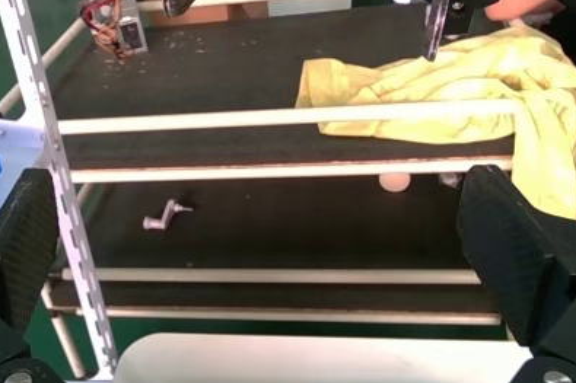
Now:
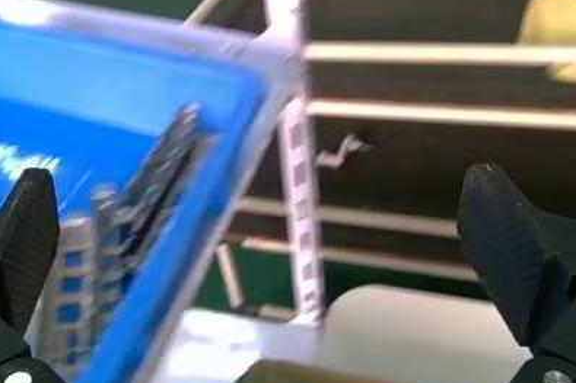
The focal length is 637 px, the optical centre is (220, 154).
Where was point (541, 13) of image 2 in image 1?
[309, 80]
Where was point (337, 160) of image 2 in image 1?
[161, 225]
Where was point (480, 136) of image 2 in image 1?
[288, 188]
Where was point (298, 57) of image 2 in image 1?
[49, 136]
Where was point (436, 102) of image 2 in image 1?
[226, 163]
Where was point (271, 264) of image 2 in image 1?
hidden
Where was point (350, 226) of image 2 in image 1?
[175, 283]
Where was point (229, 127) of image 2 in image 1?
out of view
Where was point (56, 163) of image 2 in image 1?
out of view
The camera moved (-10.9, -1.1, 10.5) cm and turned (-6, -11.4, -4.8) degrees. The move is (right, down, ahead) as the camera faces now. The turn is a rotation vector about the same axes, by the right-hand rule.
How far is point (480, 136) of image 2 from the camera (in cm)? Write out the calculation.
Match in image 1: (288, 188)
Lens distortion: small
Without the rotation = (288, 188) rotated by (6, 11.4, 4.8) degrees = (420, 132)
Shift in x = 420 - 480 = -60 px
Pixels from centre = 420 - 220 = 200 px
Depth = (focal length * move right - pixels from centre * move ahead) / shift = (637 * (-10.9) - 200 * 10.5) / (-60) = (-6943.3 - 2100) / (-60) = -9043.3 / (-60) = 150.7 cm
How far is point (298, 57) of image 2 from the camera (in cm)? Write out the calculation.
Match in image 1: (49, 136)
Lens distortion: small
Without the rotation = (49, 136) rotated by (6, 11.4, 4.8) degrees = (183, 62)
Shift in x = 183 - 298 = -115 px
Pixels from centre = 183 - 220 = -37 px
Depth = (focal length * move right - pixels from centre * move ahead) / shift = (637 * (-10.9) - (-37) * 10.5) / (-115) = (-6943.3 - (-388.5)) / (-115) = -6554.8 / (-115) = 57.0 cm
